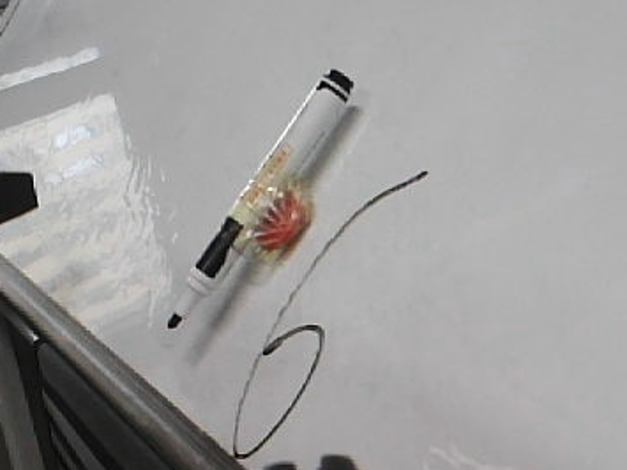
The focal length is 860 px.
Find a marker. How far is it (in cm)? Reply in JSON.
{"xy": [311, 124], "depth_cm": 38.9}
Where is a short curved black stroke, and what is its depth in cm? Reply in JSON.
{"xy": [272, 343], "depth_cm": 38.0}
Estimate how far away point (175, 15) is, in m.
0.578
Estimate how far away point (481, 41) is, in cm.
36.0
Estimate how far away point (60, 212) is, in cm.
60.4
